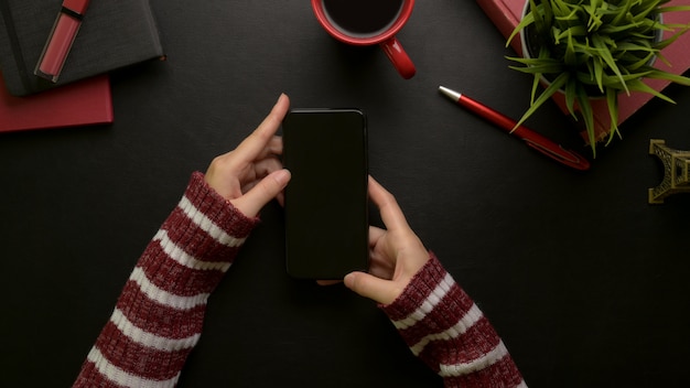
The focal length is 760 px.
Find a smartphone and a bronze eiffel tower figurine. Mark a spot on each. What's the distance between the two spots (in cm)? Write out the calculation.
Smartphone: at (326, 193), depth ≈ 67.8 cm
Bronze eiffel tower figurine: at (670, 171), depth ≈ 66.9 cm
Gap across the image ≈ 30.2 cm
Depth gap = 67.8 - 66.9 = 0.9 cm
Total distance = sqrt(gap across the image^2 + depth gap^2) = sqrt(30.2^2 + 0.9^2) = 30.2 cm
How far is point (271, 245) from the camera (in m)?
0.707
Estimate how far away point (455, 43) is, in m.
0.685
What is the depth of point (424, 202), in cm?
70.2
